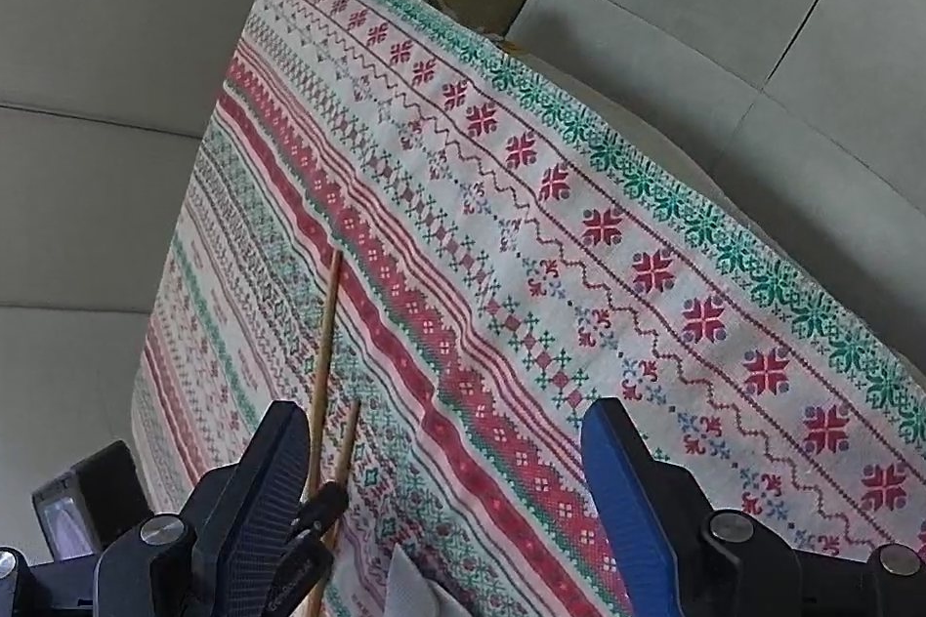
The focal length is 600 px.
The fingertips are 10.7 centimeters off the table.
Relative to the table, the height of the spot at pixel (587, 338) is 0.0 centimeters.
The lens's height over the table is 20.1 centimeters.
